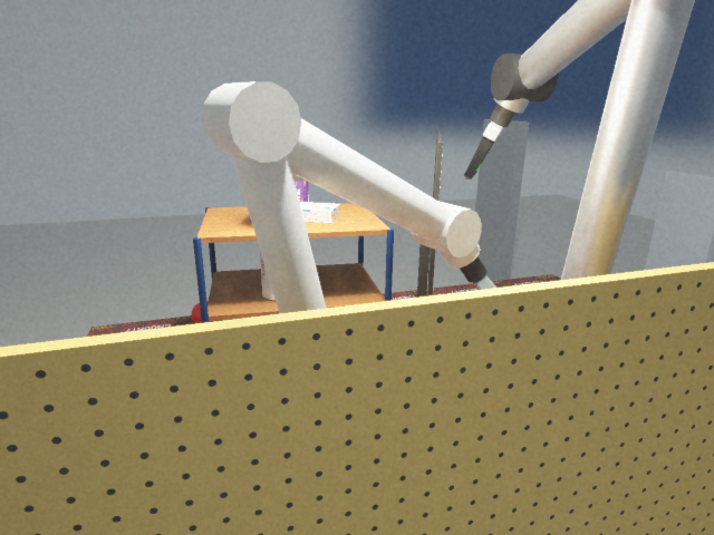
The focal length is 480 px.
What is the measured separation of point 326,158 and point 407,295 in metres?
0.916

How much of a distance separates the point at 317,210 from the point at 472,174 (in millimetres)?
520

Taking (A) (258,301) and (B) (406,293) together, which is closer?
(A) (258,301)

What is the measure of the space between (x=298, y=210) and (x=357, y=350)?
0.188 m

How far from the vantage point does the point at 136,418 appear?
19.31 inches

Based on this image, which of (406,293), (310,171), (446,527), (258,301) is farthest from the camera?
(406,293)

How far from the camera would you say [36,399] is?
0.453 m

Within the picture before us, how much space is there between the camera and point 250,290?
104.9 centimetres

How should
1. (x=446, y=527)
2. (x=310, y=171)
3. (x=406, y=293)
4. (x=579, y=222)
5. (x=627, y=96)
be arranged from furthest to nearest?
(x=406, y=293)
(x=579, y=222)
(x=627, y=96)
(x=446, y=527)
(x=310, y=171)

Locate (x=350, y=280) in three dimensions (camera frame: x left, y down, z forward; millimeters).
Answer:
(14, 30, 1114)

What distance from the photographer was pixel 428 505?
26.16 inches

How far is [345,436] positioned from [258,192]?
312 mm

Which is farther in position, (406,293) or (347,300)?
(406,293)

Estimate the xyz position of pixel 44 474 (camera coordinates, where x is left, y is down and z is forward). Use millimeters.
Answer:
(315, 208, 479)

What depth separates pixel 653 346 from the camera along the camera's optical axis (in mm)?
702

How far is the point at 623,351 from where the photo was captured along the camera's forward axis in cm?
68.6

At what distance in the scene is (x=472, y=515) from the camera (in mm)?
699

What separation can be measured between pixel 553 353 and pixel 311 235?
47.7 centimetres

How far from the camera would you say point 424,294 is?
124.9 cm

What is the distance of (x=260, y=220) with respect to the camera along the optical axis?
576mm

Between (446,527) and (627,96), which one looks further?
(627,96)

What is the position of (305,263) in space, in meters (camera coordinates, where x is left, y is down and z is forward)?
(0.067, -0.005, 0.612)

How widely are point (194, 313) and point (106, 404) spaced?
75.4 centimetres
